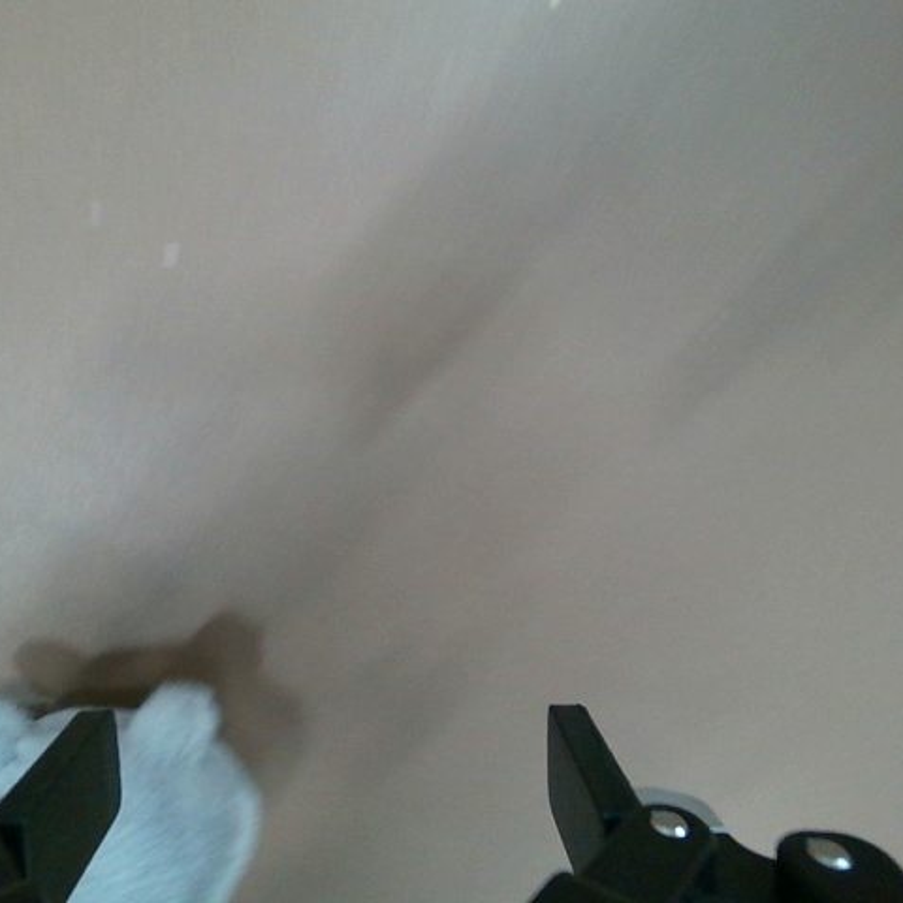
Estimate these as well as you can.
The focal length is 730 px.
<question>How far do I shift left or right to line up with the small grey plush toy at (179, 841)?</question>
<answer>Left: 56 mm</answer>
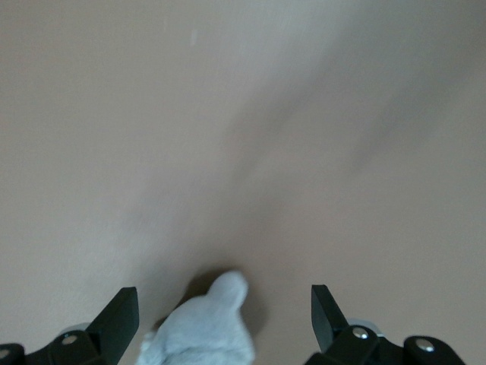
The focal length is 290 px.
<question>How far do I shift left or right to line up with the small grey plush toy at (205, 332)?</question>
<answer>Left: 22 mm</answer>
